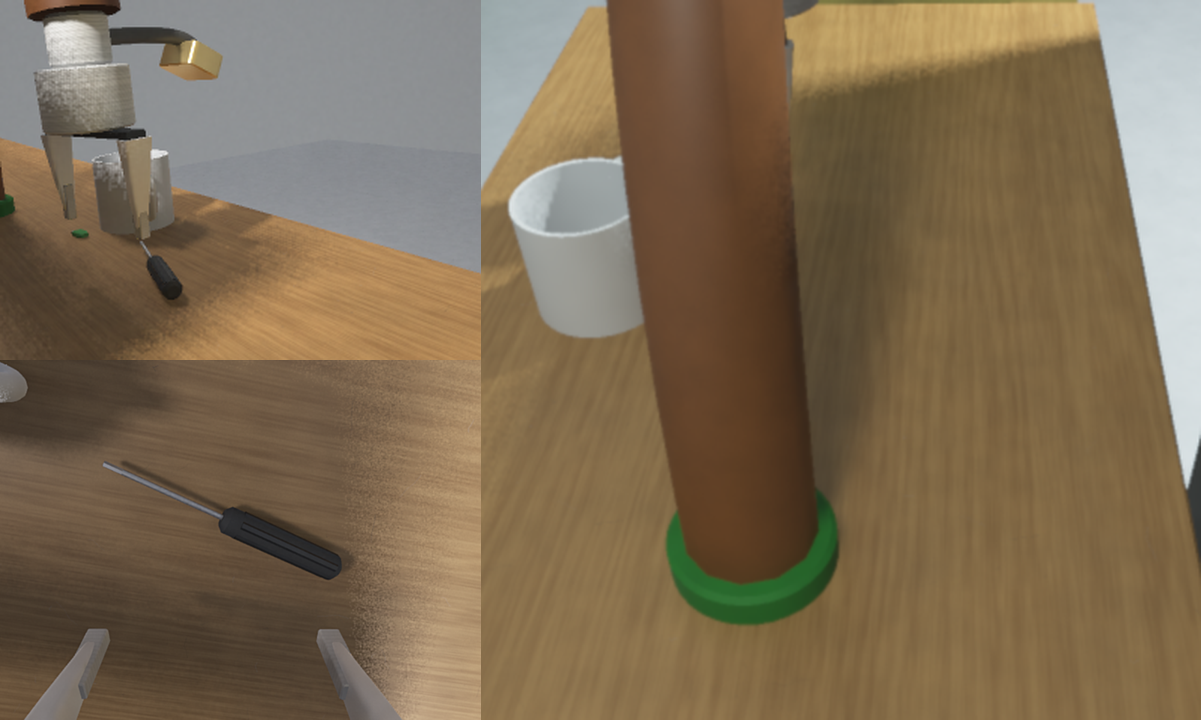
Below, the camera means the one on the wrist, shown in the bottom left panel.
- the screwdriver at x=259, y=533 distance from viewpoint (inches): 6.7
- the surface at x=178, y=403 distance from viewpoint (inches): 6.1
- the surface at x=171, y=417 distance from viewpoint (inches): 6.2
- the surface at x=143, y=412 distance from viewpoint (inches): 6.1
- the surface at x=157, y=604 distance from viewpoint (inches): 8.0
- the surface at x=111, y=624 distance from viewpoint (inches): 8.2
